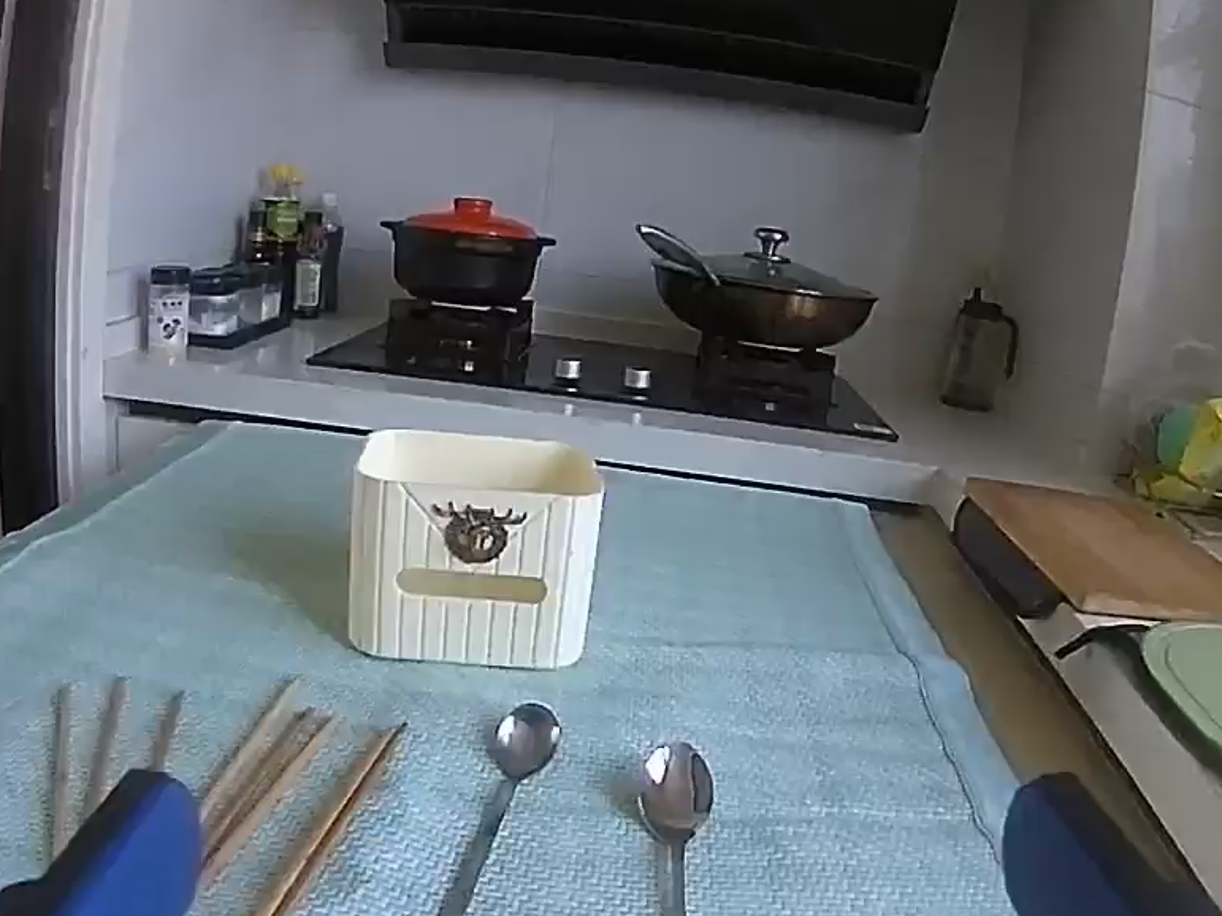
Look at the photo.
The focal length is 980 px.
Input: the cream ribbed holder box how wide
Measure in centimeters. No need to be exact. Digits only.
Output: 16
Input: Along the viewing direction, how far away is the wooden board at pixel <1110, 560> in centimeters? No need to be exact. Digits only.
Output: 75
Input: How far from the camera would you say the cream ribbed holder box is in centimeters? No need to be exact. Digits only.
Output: 61
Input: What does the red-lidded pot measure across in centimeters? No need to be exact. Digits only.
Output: 20
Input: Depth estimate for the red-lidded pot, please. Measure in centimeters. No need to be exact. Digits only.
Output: 128
